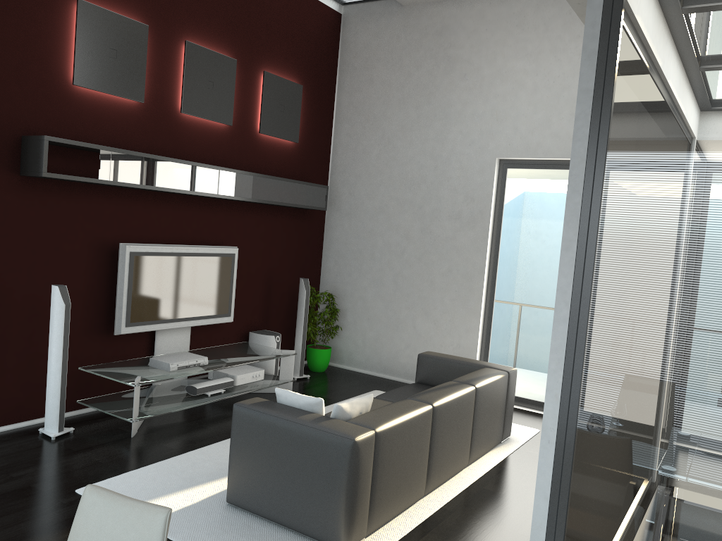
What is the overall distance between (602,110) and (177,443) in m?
4.11

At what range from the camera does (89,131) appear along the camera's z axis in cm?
521

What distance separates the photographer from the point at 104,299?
5.51 metres

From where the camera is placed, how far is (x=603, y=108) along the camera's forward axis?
1979 millimetres

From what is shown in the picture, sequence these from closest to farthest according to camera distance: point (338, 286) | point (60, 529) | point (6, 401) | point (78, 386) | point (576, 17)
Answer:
point (60, 529), point (6, 401), point (78, 386), point (576, 17), point (338, 286)

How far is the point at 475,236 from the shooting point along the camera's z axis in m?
7.04

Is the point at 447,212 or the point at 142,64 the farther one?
the point at 447,212

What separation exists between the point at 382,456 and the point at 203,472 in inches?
57.3

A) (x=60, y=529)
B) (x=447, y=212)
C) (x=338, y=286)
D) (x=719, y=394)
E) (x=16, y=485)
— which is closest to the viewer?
(x=719, y=394)

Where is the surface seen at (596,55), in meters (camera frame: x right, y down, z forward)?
(0.75, -0.68, 1.99)

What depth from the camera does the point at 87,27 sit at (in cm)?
504

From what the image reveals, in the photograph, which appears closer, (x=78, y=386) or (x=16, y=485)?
(x=16, y=485)

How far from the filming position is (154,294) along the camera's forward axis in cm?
572

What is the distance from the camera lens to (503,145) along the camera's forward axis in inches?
270

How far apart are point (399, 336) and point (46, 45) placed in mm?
4732

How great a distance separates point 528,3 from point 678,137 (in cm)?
547

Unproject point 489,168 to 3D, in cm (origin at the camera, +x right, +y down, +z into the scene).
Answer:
(143, -114, 694)

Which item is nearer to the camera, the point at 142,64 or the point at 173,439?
the point at 173,439

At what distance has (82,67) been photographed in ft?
16.6

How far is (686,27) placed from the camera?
1.86m

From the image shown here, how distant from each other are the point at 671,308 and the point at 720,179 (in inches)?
15.7

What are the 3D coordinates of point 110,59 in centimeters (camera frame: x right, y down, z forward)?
(-210, -177, 525)

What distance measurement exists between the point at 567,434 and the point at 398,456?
1.92m
